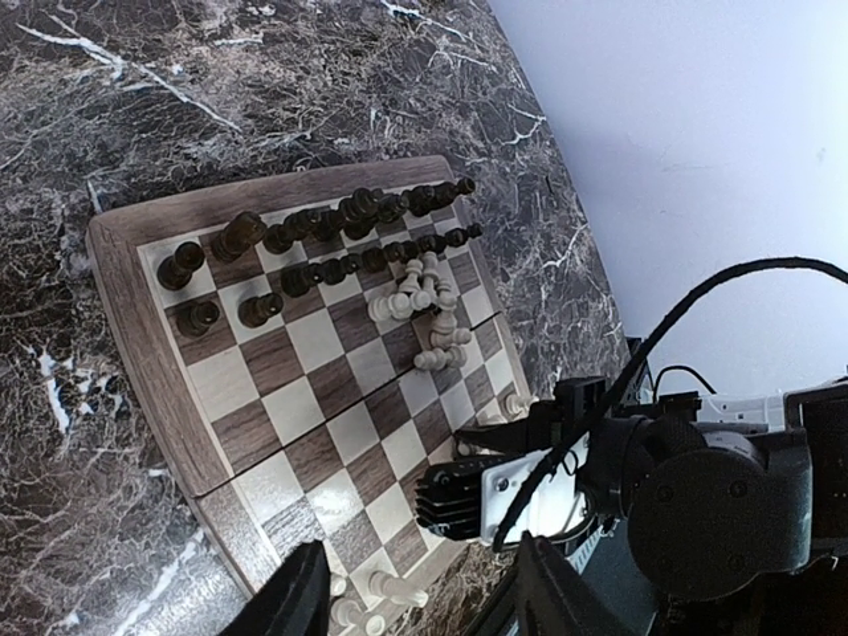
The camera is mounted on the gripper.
fingertips to the white pawn at (x=387, y=586) (millimeters) = 178
gripper lateral delta to the board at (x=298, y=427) (millimeters) = left 64
fingers to the board forward along the gripper's axis (millimeters) = 129
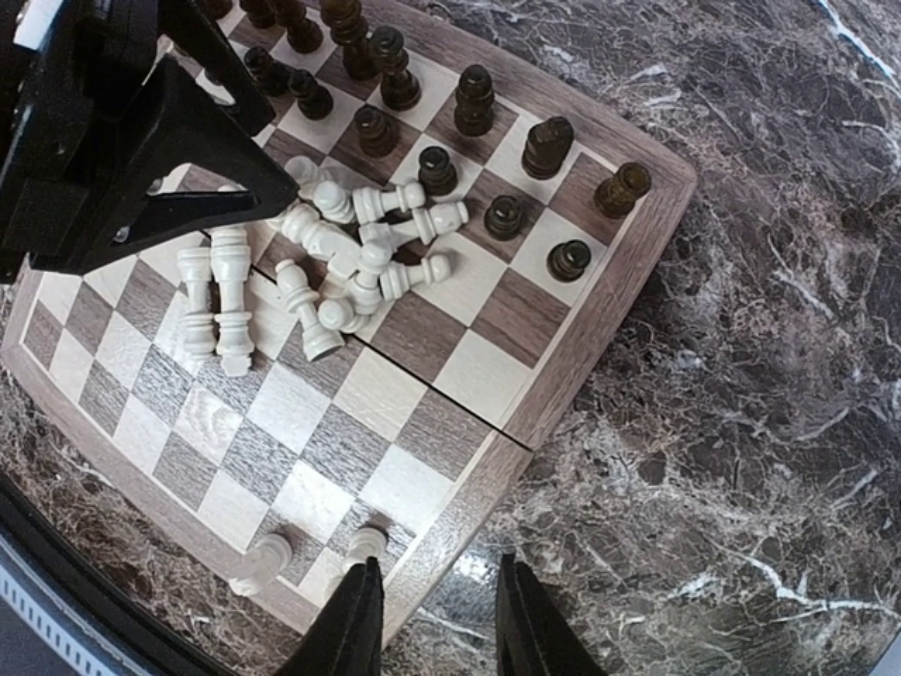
fingertips to the white pawn at (x=320, y=341) (millimeters) = 111
gripper lateral delta to the board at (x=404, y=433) (millimeters) = left 14
fingers to the board forward along the gripper's axis (millimeters) = 98
